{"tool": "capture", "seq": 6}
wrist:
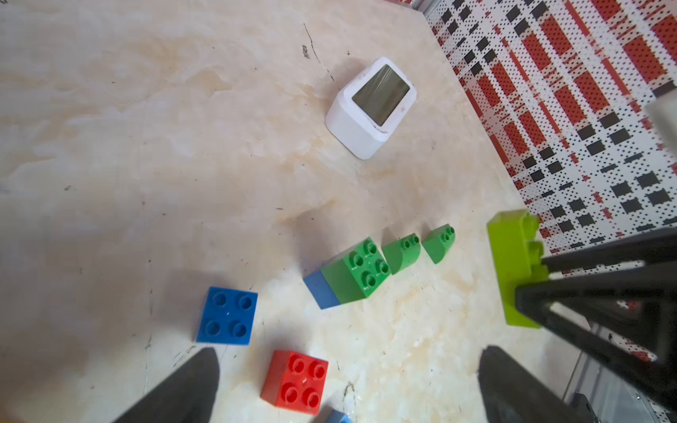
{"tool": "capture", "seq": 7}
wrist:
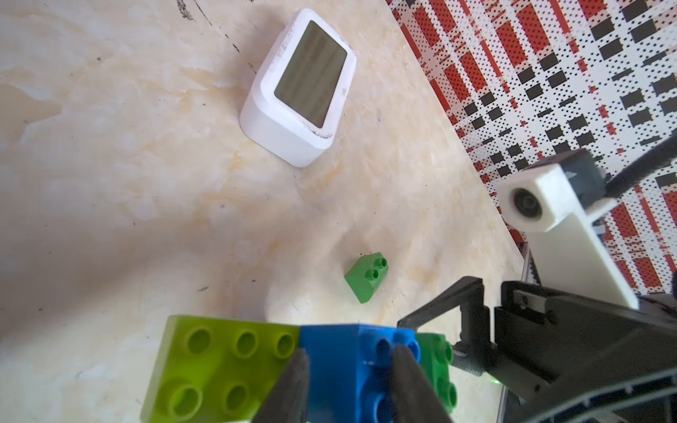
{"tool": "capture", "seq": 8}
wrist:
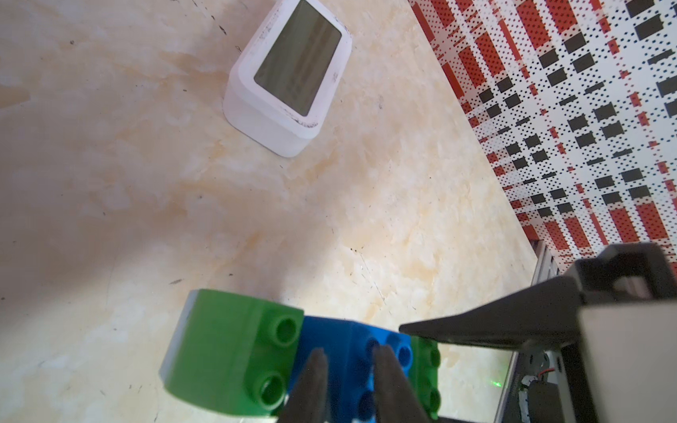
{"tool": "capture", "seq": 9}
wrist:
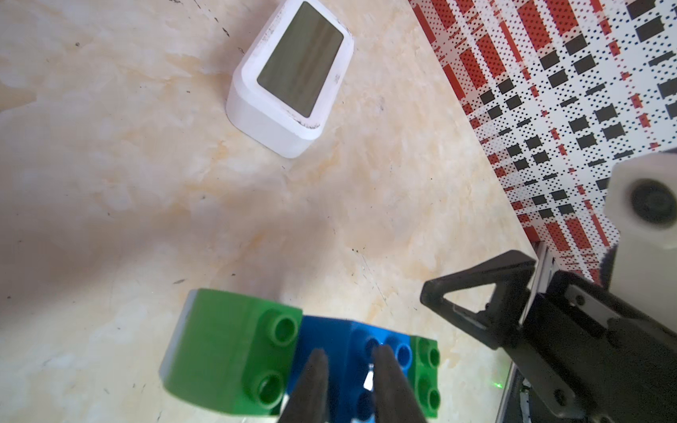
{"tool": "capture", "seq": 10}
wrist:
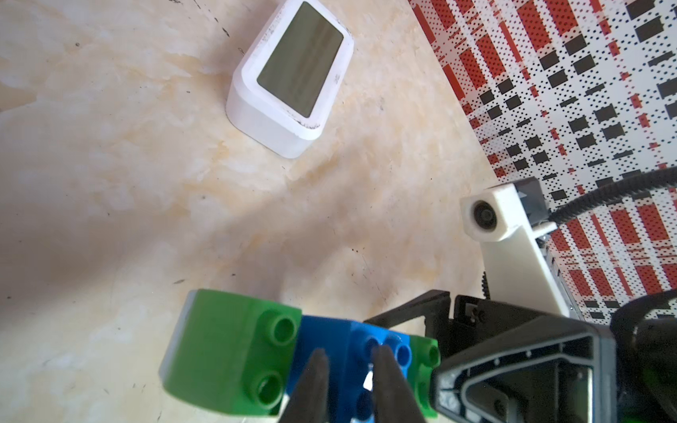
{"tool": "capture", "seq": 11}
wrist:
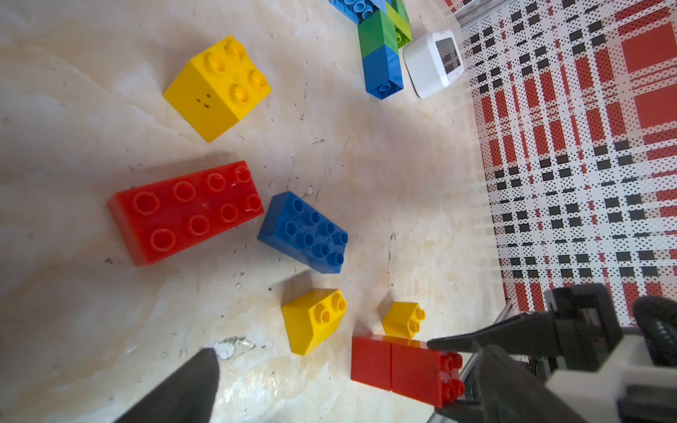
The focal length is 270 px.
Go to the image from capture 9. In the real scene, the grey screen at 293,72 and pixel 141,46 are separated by 4.4 inches, point to point.
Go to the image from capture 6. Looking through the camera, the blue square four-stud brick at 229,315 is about 7.0 inches away.
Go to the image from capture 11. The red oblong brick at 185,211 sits 5.2 inches from the camera.
